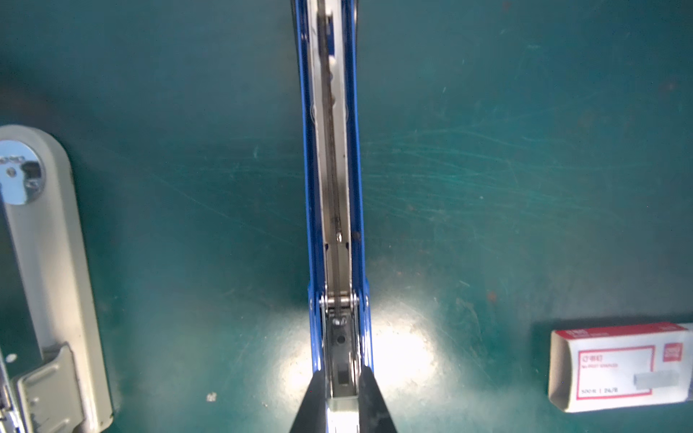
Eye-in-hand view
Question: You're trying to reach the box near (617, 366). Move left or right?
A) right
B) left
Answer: A

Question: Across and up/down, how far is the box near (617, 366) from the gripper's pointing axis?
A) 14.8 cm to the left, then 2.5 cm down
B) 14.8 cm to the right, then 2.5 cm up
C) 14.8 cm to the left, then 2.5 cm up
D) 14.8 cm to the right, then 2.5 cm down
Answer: D

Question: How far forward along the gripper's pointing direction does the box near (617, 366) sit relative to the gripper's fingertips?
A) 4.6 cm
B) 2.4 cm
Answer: B

